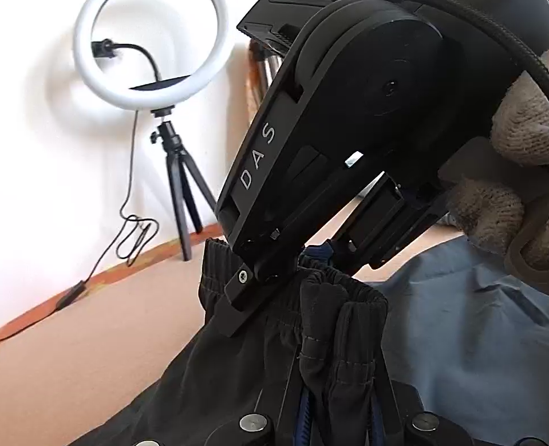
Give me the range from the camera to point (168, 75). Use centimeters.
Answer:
61.2 cm.
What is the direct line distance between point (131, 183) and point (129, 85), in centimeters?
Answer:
18.6 cm.
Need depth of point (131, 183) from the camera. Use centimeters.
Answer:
65.4 cm.
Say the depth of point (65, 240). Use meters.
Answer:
0.627 m.
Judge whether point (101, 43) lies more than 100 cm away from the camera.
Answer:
No.
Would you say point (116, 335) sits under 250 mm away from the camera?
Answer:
No.
